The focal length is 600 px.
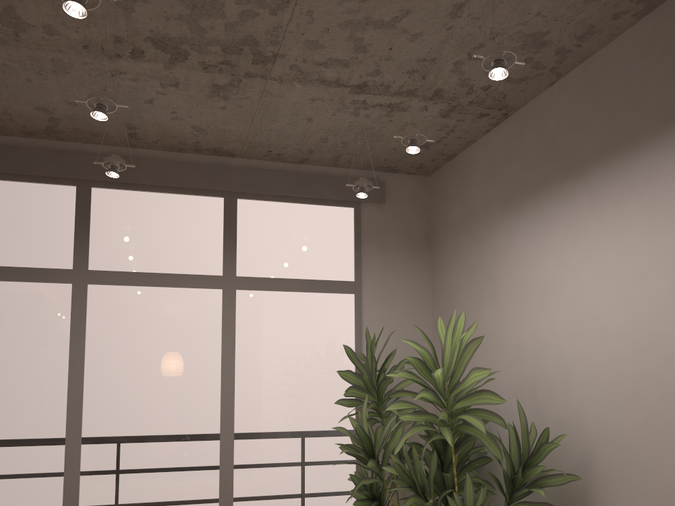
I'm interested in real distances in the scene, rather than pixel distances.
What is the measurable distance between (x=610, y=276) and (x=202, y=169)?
287 centimetres

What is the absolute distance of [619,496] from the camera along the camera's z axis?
275 cm

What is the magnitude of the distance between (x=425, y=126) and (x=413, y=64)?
809mm

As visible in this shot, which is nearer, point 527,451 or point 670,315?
point 670,315

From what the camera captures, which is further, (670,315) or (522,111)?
(522,111)

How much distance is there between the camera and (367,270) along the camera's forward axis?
187 inches

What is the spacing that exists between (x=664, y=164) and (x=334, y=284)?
8.18 ft

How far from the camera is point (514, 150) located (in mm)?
3861

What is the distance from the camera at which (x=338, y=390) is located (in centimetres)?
447

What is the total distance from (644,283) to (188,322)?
2911 mm

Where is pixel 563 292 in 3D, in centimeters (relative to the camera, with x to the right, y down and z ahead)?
(123, 21, 328)

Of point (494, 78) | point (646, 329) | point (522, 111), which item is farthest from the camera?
point (522, 111)

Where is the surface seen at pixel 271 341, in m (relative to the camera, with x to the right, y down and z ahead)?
(-0.49, 0.65, 4.40)

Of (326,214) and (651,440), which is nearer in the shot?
(651,440)

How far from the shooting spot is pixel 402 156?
182 inches

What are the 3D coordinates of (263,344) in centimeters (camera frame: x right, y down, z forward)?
(-55, 67, 438)

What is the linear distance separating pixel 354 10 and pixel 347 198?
2.04 metres

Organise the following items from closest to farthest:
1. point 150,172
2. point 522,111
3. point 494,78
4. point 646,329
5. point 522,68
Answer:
point 494,78, point 646,329, point 522,68, point 522,111, point 150,172

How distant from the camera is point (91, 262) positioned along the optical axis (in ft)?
13.6

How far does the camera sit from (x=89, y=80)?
135 inches

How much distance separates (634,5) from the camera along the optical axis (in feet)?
9.23

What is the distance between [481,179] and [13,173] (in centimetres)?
319

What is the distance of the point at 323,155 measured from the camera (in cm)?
458
